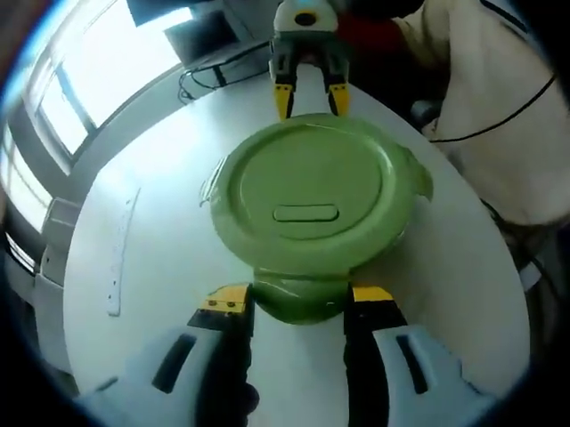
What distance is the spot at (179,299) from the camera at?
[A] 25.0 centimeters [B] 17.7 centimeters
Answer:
B
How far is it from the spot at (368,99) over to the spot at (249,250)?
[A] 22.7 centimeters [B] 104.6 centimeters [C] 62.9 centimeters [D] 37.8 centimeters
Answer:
D
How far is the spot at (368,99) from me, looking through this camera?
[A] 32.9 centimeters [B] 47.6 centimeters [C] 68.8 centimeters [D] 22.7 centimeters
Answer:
A
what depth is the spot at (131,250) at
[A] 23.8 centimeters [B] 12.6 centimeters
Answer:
A
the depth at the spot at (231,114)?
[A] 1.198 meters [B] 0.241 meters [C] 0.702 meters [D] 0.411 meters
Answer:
D
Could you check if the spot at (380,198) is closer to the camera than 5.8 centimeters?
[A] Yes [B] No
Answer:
B
